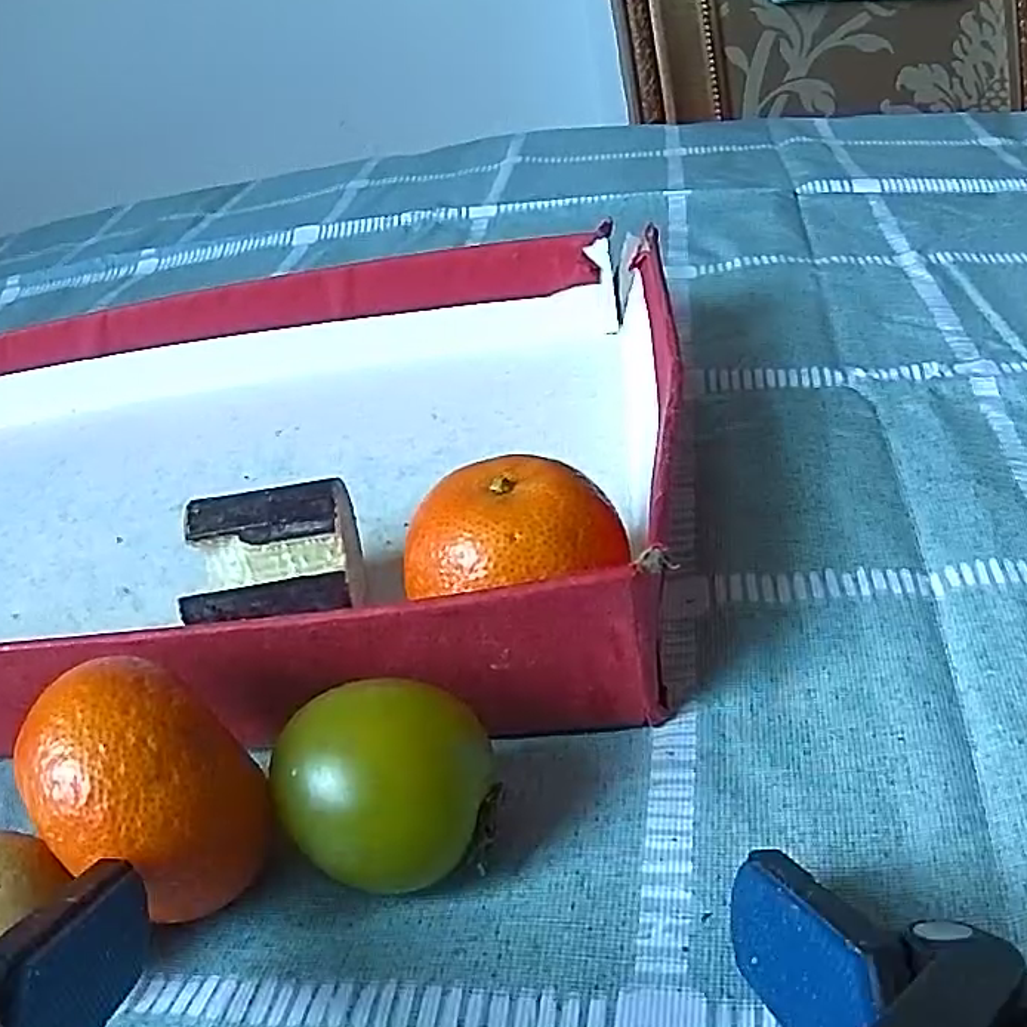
the dark green fruit @ (x=382, y=771) width, estimated: 3.3 centimetres
the dark green fruit @ (x=382, y=771) range from camera: 16.4 centimetres
